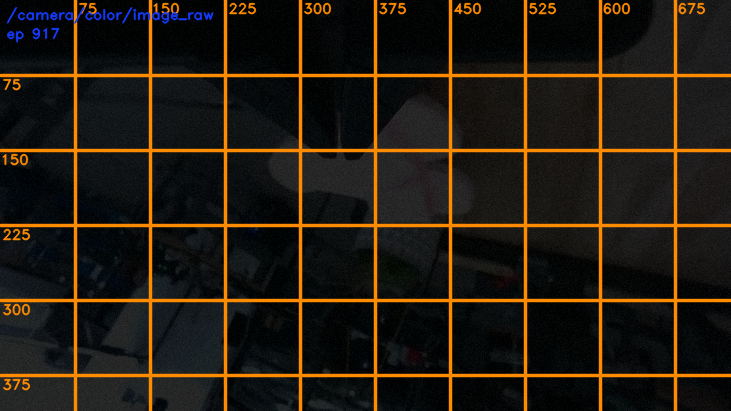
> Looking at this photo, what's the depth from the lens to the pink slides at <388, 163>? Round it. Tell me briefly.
0.4 m.
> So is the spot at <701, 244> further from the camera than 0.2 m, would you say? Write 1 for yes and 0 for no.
1
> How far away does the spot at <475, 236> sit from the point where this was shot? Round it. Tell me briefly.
Looks like 0.7 m.
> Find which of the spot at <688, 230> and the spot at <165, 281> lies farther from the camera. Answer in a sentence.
The spot at <165, 281>, it's more distant.
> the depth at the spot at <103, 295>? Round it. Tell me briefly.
Approximately 4.8 m.
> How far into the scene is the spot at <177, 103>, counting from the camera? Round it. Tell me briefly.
Depth: 2.7 m.
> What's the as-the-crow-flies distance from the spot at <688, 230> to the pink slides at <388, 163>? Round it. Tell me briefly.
Roughly 0.4 m.
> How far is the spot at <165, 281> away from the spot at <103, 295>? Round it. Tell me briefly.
About 1.5 m.
